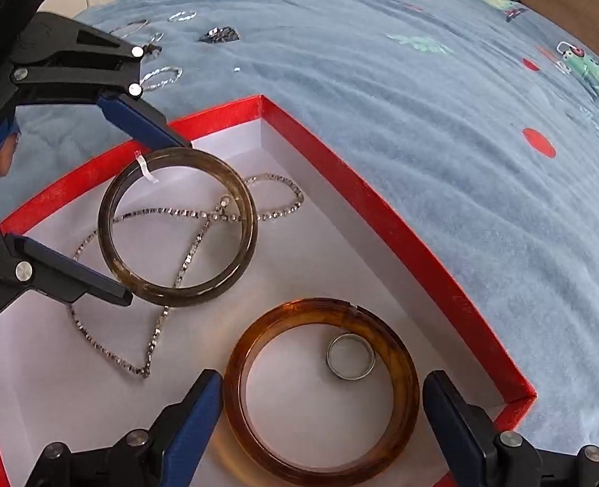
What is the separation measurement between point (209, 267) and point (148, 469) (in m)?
0.096

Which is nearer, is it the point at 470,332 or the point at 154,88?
the point at 470,332

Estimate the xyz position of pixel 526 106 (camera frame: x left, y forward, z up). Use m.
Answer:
(-0.279, 0.298, 0.188)

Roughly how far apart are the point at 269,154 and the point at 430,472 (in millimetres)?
181

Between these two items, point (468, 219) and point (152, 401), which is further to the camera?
point (468, 219)

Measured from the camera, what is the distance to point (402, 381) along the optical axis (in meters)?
0.112

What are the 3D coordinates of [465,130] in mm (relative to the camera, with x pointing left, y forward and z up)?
(-133, 224, 98)

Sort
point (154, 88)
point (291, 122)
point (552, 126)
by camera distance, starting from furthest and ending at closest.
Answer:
point (552, 126) → point (154, 88) → point (291, 122)

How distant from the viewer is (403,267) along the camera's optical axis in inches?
4.93

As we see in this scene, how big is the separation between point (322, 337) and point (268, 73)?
210mm

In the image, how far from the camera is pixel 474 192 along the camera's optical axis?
0.182m

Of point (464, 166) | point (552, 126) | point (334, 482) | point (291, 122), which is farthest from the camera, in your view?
point (552, 126)

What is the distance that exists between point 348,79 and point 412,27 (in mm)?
264

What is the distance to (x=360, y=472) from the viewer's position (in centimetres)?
8.9

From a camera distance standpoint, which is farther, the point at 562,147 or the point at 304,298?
the point at 562,147

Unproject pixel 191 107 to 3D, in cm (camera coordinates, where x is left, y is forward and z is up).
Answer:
(7.6, 19.9, 9.7)

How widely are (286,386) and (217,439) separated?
0.036m

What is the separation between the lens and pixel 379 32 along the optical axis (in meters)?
0.329

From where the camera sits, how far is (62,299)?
0.311ft

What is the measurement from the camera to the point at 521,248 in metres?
0.160

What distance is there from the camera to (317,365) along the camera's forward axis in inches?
4.68

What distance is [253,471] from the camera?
9.6 centimetres
